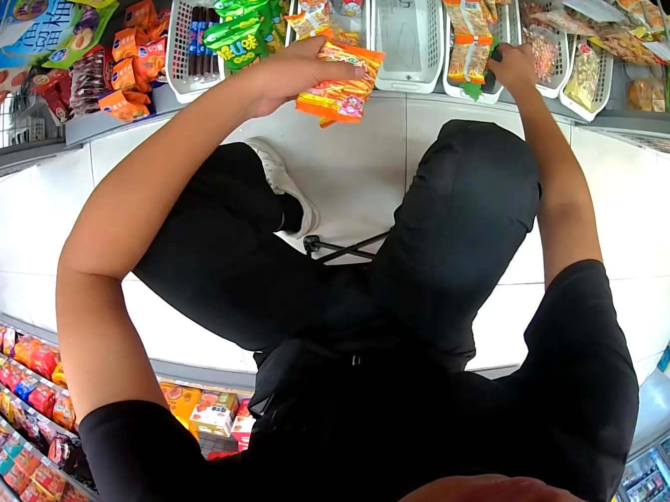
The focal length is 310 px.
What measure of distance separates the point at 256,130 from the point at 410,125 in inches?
14.70

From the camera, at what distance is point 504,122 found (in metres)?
0.650

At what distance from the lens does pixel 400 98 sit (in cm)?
65.2

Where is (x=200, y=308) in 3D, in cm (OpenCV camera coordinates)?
(-17.2, 7.2, 35.8)

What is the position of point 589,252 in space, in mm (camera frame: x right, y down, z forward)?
(278, 0, 249)

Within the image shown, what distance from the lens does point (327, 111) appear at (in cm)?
33.4

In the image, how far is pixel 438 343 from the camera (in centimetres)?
43.1

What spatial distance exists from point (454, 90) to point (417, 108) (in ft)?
0.502

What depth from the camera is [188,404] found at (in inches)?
32.15

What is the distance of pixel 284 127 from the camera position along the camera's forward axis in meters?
0.701

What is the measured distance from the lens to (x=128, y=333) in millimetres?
218

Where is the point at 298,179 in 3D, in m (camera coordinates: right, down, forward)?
(-0.096, -0.186, 0.779)

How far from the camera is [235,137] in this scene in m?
0.687

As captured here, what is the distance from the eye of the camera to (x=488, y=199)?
22.6cm
